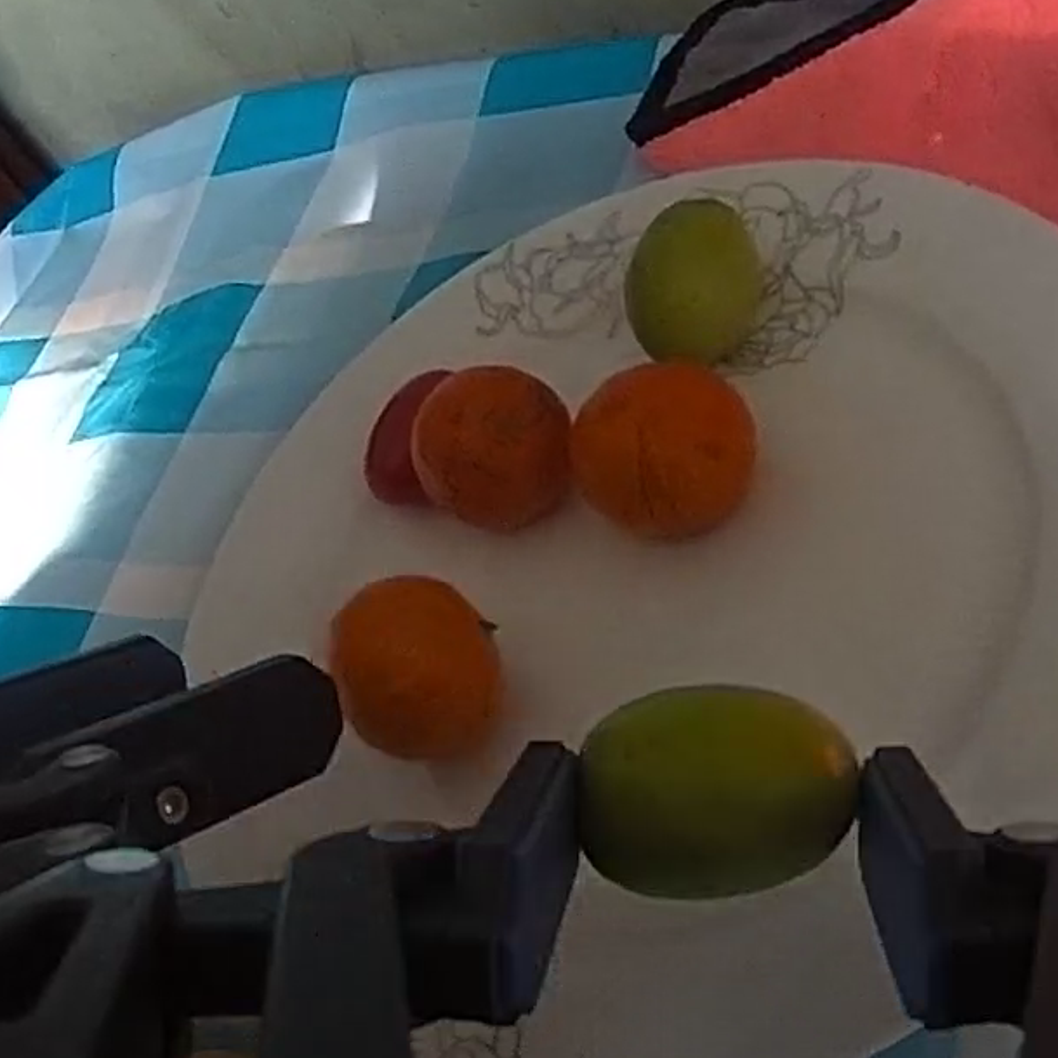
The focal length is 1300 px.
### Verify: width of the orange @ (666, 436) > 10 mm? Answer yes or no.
Yes

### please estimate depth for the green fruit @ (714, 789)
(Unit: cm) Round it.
About 13 cm from the camera.

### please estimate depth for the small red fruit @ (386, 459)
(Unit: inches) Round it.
The small red fruit @ (386, 459) sits about 11 in away.

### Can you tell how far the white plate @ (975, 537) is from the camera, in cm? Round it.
Looks like 22 cm.

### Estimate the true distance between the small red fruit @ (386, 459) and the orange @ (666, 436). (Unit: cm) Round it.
About 7 cm apart.

